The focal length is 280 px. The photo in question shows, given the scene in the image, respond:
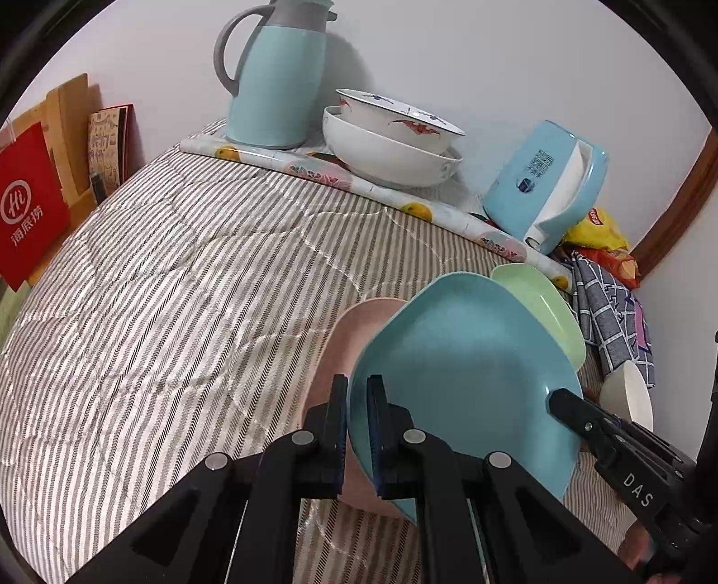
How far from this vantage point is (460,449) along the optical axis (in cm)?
12.4

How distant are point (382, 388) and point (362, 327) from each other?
84 millimetres

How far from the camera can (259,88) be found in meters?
0.27

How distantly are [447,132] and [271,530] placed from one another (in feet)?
1.14

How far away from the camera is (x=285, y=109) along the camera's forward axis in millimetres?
299

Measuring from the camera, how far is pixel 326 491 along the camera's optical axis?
62mm

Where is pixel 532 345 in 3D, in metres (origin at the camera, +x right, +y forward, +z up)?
(0.113, 0.154, -0.033)

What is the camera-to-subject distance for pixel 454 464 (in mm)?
62

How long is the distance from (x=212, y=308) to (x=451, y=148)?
0.36 metres

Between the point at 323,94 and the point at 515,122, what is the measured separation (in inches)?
12.81

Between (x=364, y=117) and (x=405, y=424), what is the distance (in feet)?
0.99

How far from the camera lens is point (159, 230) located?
210 mm

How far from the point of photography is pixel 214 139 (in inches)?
12.22

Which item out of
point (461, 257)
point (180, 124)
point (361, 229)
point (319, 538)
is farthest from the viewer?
point (180, 124)

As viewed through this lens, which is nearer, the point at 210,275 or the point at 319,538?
the point at 319,538

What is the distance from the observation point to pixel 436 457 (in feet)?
0.21

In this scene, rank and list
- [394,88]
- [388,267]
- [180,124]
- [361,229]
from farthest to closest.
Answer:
1. [180,124]
2. [394,88]
3. [361,229]
4. [388,267]

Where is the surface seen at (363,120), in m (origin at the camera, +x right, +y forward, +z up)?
(0.006, 0.272, 0.194)

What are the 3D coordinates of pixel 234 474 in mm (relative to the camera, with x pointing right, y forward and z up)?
(-36, 61, -51)

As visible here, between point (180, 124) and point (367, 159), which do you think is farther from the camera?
point (180, 124)

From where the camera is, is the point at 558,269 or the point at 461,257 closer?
the point at 461,257

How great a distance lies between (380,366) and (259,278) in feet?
0.43

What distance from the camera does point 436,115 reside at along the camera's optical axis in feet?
1.25
